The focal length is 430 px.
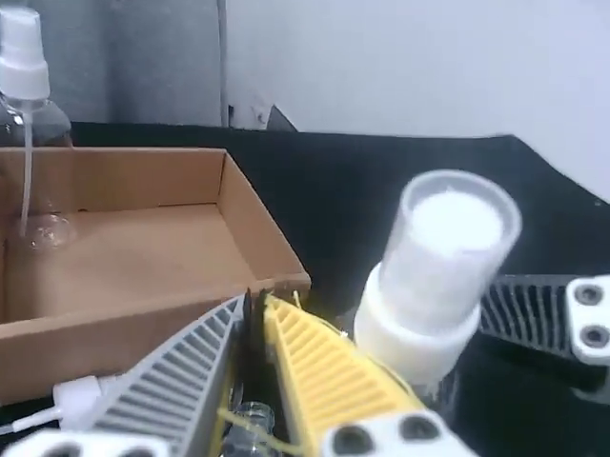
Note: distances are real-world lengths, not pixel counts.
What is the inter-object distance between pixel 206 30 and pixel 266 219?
0.44 metres

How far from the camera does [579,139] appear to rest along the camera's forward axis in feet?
2.05

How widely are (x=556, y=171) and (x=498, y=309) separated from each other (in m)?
0.60

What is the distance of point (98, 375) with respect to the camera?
21.4cm

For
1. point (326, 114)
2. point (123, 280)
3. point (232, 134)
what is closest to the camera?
point (123, 280)

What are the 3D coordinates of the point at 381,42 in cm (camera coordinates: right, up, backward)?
(18.5, 38.9, -93.4)

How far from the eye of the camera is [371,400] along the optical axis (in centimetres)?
7.8

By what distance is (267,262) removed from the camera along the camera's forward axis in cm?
29.6

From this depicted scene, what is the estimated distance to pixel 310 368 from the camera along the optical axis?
8.9cm

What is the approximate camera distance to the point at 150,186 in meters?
0.34

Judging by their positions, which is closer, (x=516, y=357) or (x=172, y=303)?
(x=516, y=357)

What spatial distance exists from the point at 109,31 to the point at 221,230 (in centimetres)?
35.5

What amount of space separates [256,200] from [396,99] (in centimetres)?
70.8

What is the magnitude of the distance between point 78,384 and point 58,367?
0.48 inches

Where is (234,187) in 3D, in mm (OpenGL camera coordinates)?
(-48, 28, -341)

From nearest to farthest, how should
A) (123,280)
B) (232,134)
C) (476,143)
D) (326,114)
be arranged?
(123,280)
(232,134)
(476,143)
(326,114)

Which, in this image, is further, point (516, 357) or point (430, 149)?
point (430, 149)

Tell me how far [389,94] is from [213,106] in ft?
1.41

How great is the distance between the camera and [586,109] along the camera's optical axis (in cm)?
60.9

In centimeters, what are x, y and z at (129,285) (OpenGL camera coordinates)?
(-10.6, -4.0, -27.7)

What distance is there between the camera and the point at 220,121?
72.3cm

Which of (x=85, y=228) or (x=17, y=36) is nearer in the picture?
(x=17, y=36)

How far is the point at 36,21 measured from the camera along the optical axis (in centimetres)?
22.4
